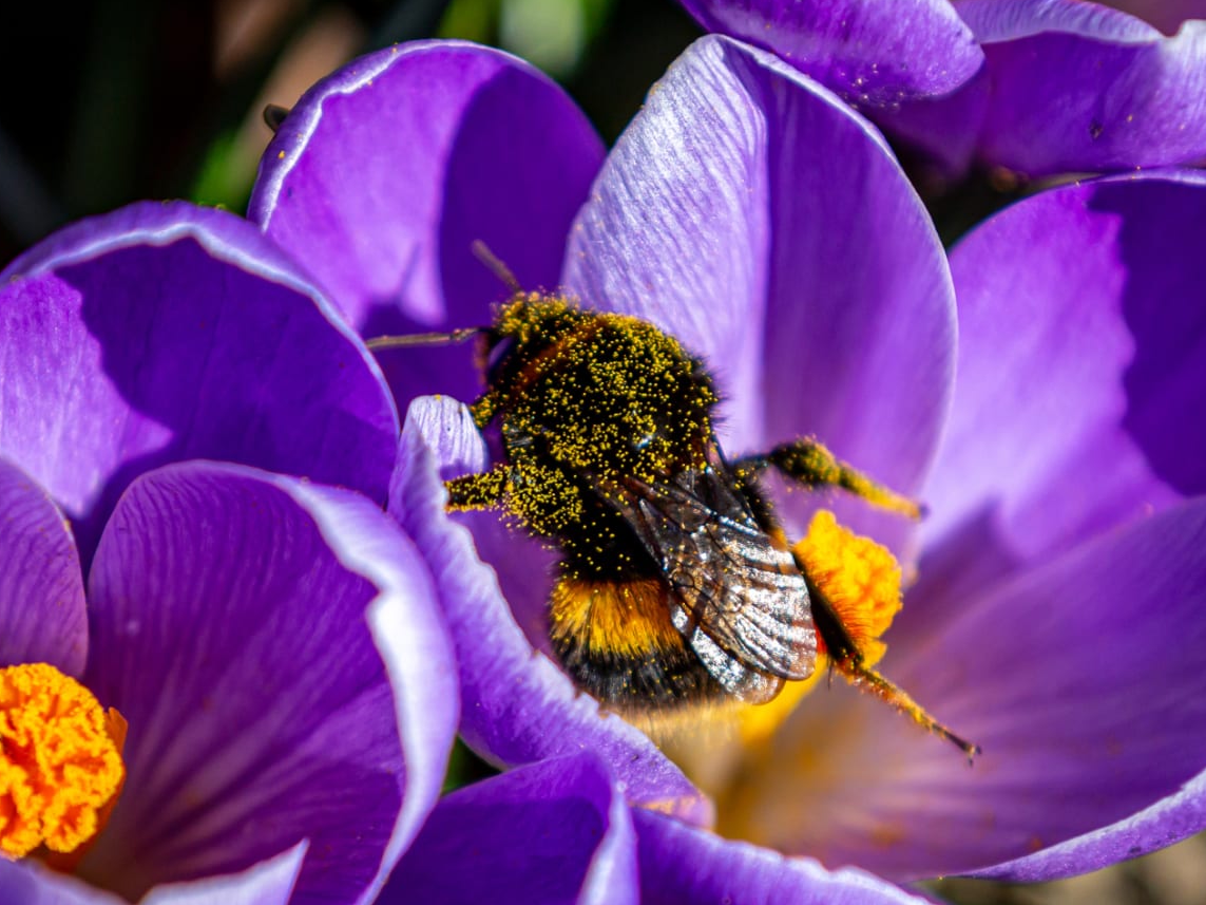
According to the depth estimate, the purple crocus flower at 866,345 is 0.128 m from the camera.
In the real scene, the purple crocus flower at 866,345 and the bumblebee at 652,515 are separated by 0.017 m, point to point.
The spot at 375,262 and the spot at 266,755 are 0.023 m apart.
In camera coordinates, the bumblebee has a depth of 0.117 m.
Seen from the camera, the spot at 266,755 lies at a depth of 0.117 m.
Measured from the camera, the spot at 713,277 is 0.126 m away.
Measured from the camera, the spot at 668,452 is 0.118 m away.
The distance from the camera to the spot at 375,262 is 0.124 m.
